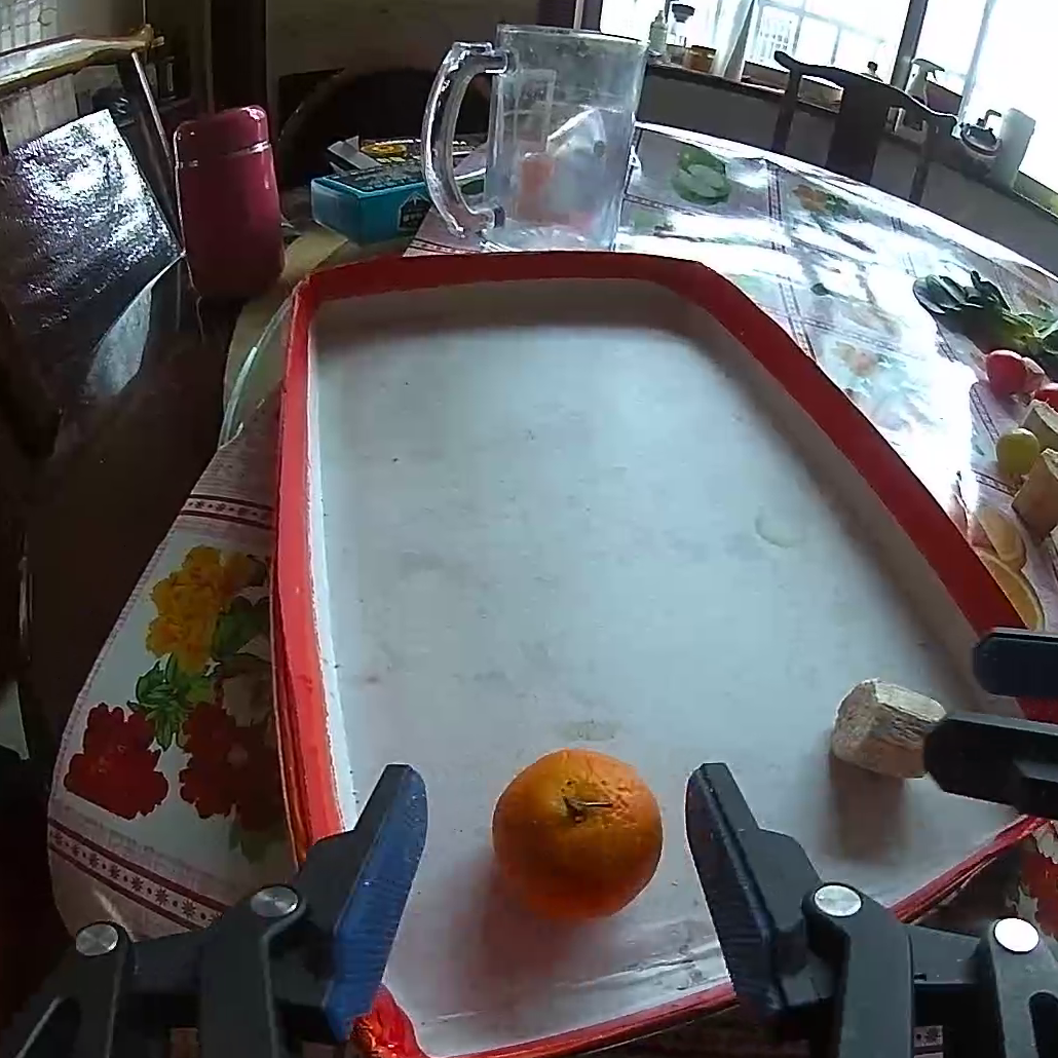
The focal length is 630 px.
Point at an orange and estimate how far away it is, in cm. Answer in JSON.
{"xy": [576, 830], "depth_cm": 11.3}
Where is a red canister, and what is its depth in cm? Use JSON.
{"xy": [229, 198], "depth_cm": 30.0}
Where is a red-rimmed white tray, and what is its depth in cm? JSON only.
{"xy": [586, 273], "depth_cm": 28.5}
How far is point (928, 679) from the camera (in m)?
0.18
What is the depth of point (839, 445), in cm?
23.0
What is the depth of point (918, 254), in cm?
42.3
